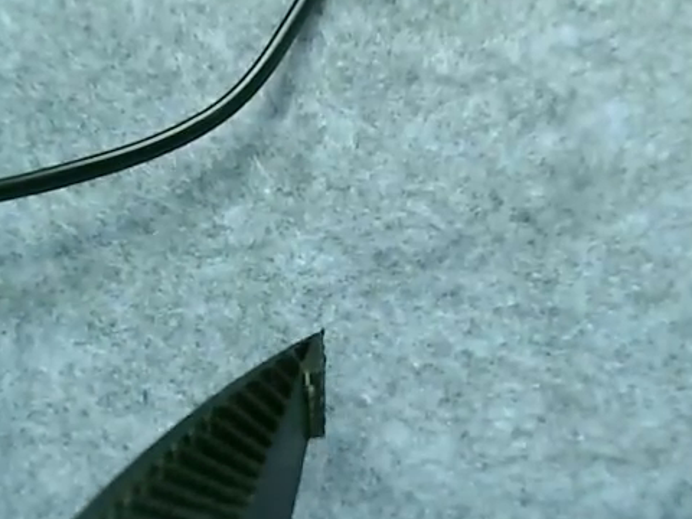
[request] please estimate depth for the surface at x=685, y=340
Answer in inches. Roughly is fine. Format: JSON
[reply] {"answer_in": 5}
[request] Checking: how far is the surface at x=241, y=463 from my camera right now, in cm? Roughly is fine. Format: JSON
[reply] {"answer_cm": 10}
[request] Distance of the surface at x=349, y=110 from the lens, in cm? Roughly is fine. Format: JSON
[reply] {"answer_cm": 13}
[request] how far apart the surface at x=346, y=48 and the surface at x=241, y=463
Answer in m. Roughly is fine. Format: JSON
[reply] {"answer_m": 0.08}
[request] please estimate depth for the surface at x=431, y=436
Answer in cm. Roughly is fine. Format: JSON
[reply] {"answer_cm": 13}
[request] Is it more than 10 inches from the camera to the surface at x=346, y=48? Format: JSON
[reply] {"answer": false}
